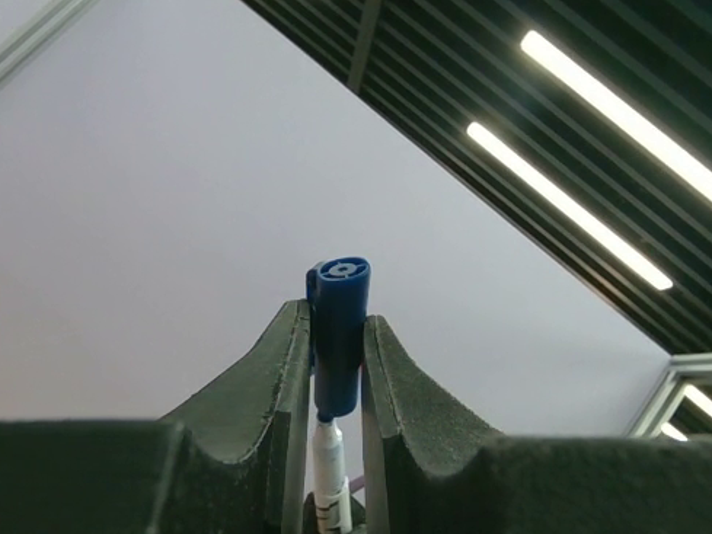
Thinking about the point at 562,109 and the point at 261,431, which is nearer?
the point at 261,431

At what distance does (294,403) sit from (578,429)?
0.861 meters

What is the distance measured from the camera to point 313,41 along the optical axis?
283.5 cm

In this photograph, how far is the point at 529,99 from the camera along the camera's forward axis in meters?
2.178

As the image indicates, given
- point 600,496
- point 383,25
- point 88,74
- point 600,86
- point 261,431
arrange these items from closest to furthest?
1. point 600,496
2. point 261,431
3. point 88,74
4. point 600,86
5. point 383,25

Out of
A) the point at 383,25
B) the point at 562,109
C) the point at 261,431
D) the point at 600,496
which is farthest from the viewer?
the point at 383,25

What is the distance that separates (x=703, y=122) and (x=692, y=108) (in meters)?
0.053

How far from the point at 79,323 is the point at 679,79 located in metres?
1.649

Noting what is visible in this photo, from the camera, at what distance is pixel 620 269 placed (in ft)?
8.497

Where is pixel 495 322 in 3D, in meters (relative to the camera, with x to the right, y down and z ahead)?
(0.193, 0.076, 0.882)

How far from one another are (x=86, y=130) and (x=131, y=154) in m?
0.074

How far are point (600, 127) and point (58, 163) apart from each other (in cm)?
175.4

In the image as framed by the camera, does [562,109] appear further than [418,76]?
No

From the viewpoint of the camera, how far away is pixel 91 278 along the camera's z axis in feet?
2.733

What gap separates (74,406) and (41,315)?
0.129 m

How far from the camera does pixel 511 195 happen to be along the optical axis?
2.711 metres

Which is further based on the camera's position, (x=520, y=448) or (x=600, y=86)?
(x=600, y=86)

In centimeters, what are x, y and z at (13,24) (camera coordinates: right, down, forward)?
(-48.5, -34.5, 85.8)

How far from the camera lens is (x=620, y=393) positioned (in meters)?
0.886

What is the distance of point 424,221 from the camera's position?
35.33 inches

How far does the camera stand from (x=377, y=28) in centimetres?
247.7

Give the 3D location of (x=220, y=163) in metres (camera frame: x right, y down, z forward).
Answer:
(-0.192, -0.147, 0.879)

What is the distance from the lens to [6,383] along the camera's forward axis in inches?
31.38
